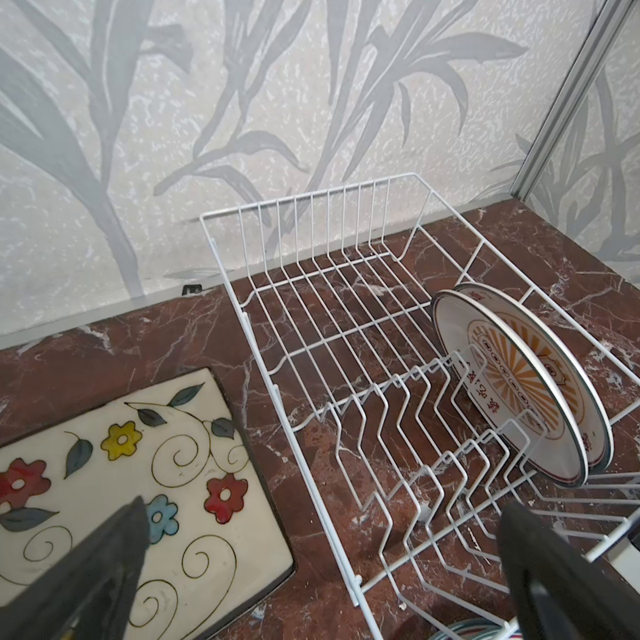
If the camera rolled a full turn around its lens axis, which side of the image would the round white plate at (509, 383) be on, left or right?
Right.
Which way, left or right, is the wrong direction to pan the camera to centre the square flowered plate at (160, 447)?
Right.
